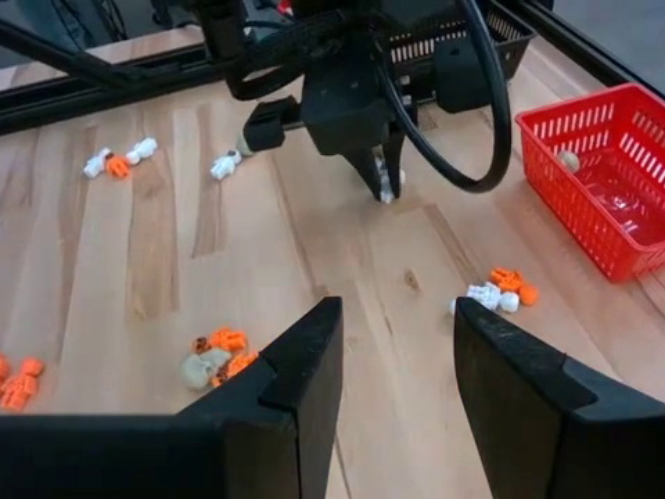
camera to the spot at pixel 495,471 longer than camera to the spot at pixel 392,226? no
Is the spot at pixel 254,226 at a shallower depth than the spot at pixel 345,384? no
How far does the spot at pixel 640,158 lie from the point of view of this shot? (Unit: millimetres) about 353 mm
Order the spot at pixel 130,130 and the spot at pixel 197,272 by distance to the camera: which is closest? the spot at pixel 197,272
How far is the spot at pixel 392,226 from the spot at pixel 495,471? (Unit: millimetres) about 295 mm
For the log: distance between the spot at pixel 640,158 and the spot at pixel 130,130? (Unit: millimetres) about 517 mm
